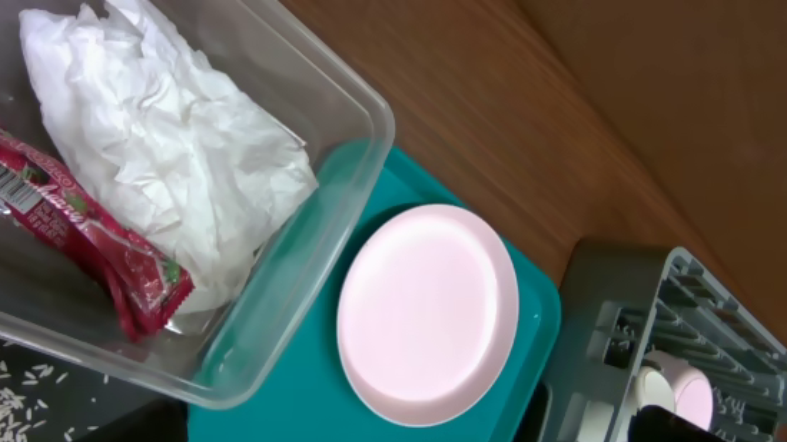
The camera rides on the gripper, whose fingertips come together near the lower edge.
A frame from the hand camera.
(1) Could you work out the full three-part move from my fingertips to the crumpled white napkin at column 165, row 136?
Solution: 0.139 meters left, 0.019 meters up, 0.196 meters forward
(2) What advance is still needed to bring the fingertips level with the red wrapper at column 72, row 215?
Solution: approximately 0.142 meters
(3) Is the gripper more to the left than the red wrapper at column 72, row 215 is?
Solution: nope
